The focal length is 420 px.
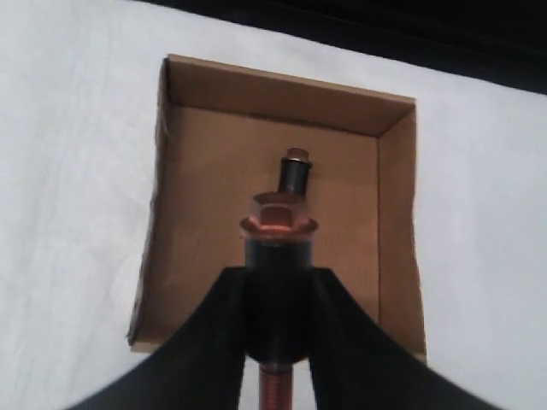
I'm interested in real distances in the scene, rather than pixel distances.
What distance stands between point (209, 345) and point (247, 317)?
0.031 meters

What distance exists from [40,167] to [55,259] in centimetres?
6.2

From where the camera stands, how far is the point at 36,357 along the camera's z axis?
0.259 m

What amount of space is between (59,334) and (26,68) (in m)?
0.176

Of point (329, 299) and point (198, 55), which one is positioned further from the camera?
point (198, 55)

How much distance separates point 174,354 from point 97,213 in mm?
246

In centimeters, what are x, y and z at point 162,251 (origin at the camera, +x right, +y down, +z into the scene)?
(-7.9, 4.6, 30.0)

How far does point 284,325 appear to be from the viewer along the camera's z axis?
4.17 inches

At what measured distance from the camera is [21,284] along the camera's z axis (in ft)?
0.868

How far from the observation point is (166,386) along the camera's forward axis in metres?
0.064

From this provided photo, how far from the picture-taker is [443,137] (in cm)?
40.4

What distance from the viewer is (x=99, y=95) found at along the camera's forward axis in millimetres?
301

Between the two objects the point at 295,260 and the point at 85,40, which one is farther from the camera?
the point at 85,40

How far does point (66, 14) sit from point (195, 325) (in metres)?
0.304

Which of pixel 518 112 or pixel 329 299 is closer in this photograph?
pixel 329 299

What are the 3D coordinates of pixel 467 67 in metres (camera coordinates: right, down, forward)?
(0.203, -0.125, 0.446)

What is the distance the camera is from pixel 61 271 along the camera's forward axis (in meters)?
0.276

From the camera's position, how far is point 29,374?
255mm

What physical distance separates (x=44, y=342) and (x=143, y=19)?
0.240 m

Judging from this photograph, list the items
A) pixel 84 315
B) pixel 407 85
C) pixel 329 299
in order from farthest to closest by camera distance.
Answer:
1. pixel 407 85
2. pixel 84 315
3. pixel 329 299

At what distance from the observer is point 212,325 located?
85 millimetres

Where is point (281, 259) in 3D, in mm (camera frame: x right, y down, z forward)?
(2, 18, 103)

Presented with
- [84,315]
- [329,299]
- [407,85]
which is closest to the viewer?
[329,299]
